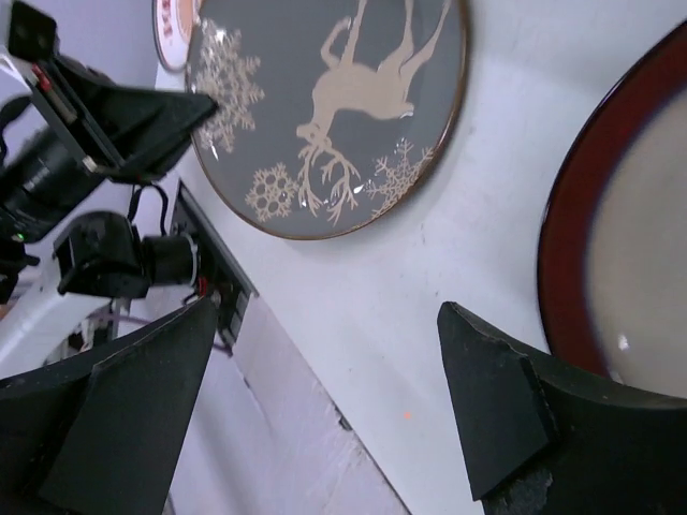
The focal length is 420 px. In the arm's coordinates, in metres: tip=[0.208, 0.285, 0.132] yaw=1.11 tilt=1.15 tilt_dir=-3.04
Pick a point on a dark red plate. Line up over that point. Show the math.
Dark red plate: at (657, 77)
Going straight down, the gripper lands at: (489, 297)
Offset right in the picture ≈ 0.077 m
Offset up in the picture ≈ 0.083 m
Picture right, in the arm's axes = (cos(yaw), sin(yaw)) = (cos(1.11), sin(1.11)) = (0.445, 0.896)
Picture up, in the arm's axes = (-sin(yaw), cos(yaw)) = (-0.896, 0.445)
Move = offset right × picture right + offset up × picture up = 0.077 × (0.445, 0.896) + 0.083 × (-0.896, 0.445) = (-0.040, 0.106) m
Target = tip + move = (0.208, 0.285) + (-0.040, 0.106) = (0.168, 0.391) m
Length of the move = √((-0.040)² + 0.106²) = 0.113 m
Lined up before moving (within 0.02 m)? 0.113 ≥ 0.02, so no
